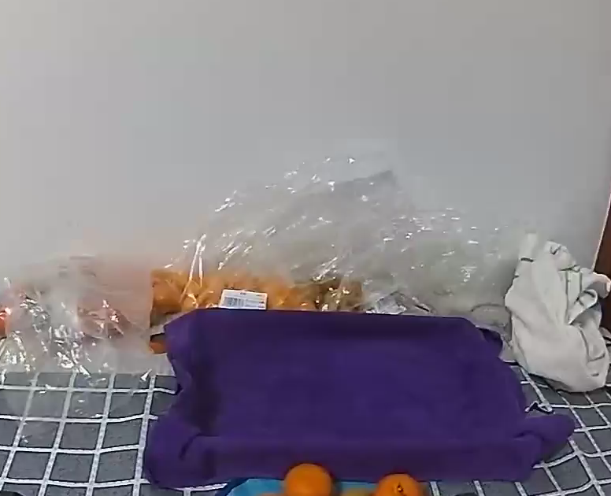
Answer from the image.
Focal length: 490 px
Input: What's the distance to the point at <35, 316> from the camera position? Report lengths in inches. Roughly is fine. Digits only.
Output: 18
Input: Is the point at <338, 235> more remote from the camera than the point at <578, 387>? Yes or no?
Output: yes
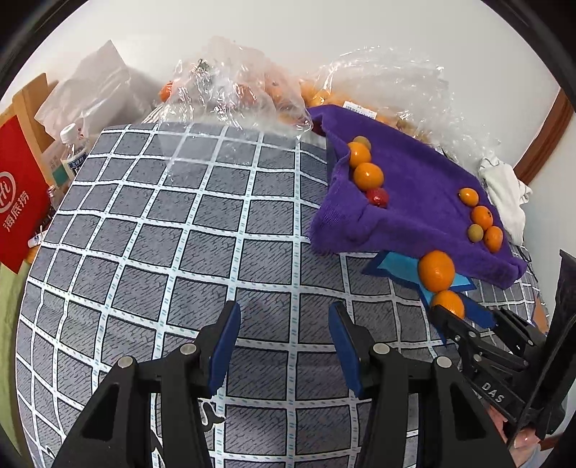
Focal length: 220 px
Input: What's the distance to the point at <428, 313> from the camera position? Report lengths in inches. Roughly is fine. Digits only.
Output: 7
Input: Is the point at <242, 94> more remote from the camera than the point at <436, 363>? Yes or no?
Output: yes
